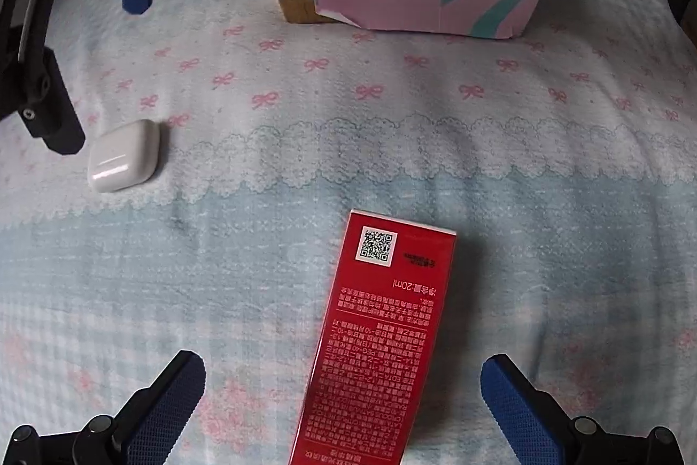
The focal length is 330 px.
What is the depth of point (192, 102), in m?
0.17
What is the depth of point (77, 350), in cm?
15.7
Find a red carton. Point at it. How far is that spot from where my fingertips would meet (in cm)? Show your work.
Where the fingertips would meet: at (344, 348), depth ≈ 13.1 cm
Red carton: at (376, 346), depth ≈ 11.2 cm
Ahead = object depth − fingertip depth = 11.2 − 13.1 = -1.9 cm
Right of the fingertips ≈ 1.1 cm
Down from the fingertips ≈ -0.6 cm
Total distance = √(ahead² + right² + down²) = √((-1.9)² + 1.1² + (-0.6)²) = 2.3 cm
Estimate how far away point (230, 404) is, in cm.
14.8
